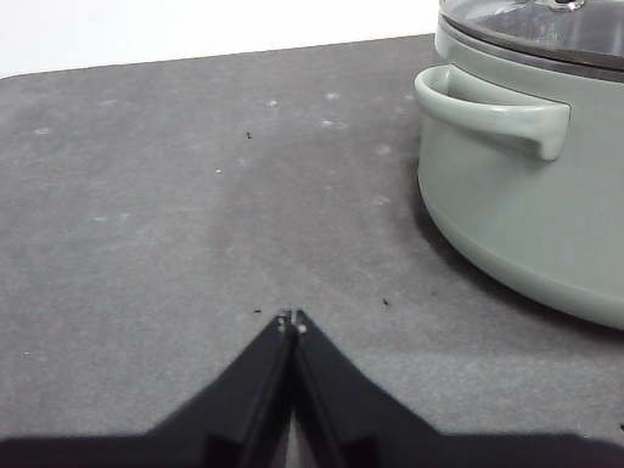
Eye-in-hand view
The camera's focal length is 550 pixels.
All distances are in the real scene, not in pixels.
Distance (the spot at (319, 232), the spot at (88, 172)) = 22.4 centimetres
the spot at (88, 172) observed depth = 46.7 centimetres
Euclidean the spot at (538, 48)–the spot at (346, 462) = 21.1 centimetres
depth reading for the spot at (319, 232) = 37.4 centimetres
the spot at (346, 462) depth = 7.1 centimetres
the spot at (538, 48) camera depth = 23.0 centimetres
